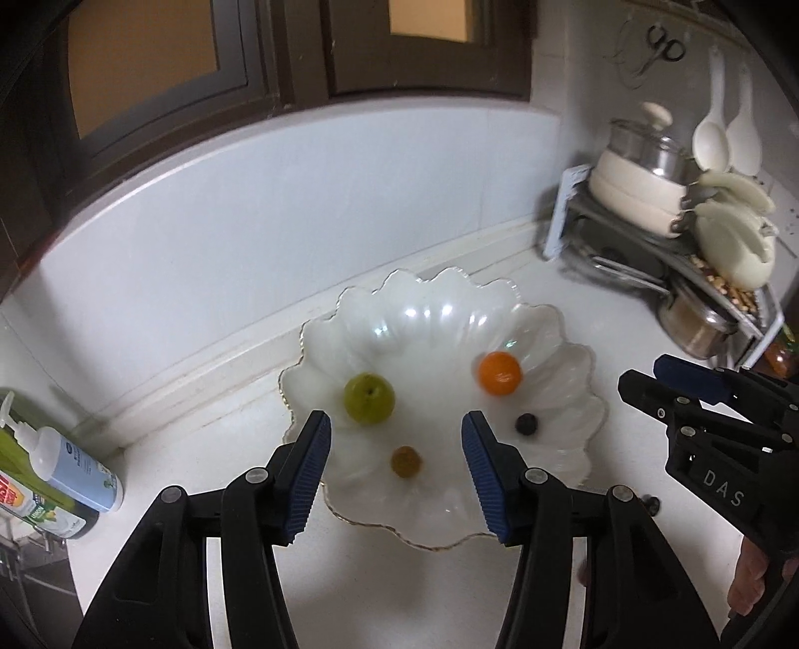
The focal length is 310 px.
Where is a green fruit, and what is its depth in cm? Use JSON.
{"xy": [367, 393], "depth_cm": 26.2}
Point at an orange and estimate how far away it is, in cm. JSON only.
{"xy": [498, 373], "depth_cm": 28.4}
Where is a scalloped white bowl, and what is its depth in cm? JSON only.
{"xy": [420, 334], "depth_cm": 34.8}
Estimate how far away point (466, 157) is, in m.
0.322
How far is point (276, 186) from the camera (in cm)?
23.3
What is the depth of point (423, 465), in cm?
25.7
